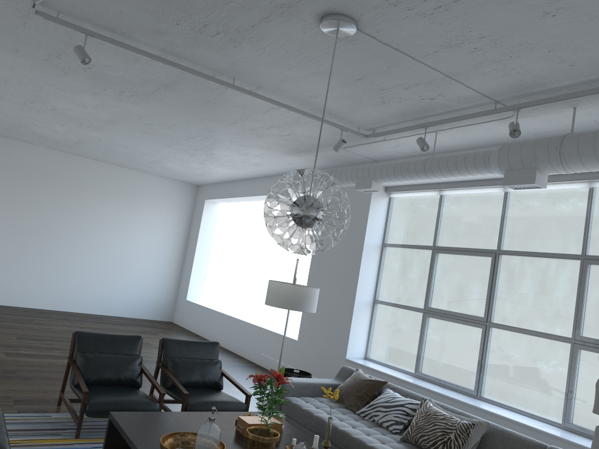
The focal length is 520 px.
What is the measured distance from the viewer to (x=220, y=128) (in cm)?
666

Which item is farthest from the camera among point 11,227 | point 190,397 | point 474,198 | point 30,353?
point 474,198

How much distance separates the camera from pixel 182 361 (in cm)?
513

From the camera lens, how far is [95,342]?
4.85m

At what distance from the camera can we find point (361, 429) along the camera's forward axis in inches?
166

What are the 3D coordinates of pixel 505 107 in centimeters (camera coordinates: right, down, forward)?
(167, -95, 422)

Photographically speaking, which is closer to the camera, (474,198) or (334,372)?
(334,372)

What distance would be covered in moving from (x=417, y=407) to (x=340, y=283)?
285cm

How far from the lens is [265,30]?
3.71 m

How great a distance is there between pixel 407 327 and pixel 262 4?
506 inches

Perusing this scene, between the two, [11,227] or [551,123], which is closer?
[551,123]

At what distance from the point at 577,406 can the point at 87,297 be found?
16.0 meters

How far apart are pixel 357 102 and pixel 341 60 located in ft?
2.89

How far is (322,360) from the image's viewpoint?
7.14 metres

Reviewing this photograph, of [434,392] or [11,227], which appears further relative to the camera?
[11,227]

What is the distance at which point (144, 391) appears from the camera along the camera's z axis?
5732mm

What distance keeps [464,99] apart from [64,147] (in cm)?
823

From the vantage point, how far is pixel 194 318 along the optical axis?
10993mm

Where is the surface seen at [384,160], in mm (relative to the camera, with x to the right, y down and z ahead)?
(1123, -845, 6845)

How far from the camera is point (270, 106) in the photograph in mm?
5413

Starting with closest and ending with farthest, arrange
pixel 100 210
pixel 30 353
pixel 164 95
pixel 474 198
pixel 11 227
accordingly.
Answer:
1. pixel 164 95
2. pixel 30 353
3. pixel 11 227
4. pixel 100 210
5. pixel 474 198

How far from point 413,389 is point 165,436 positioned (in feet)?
11.0

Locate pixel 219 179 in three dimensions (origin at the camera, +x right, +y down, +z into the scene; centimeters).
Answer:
(-165, -94, 1072)
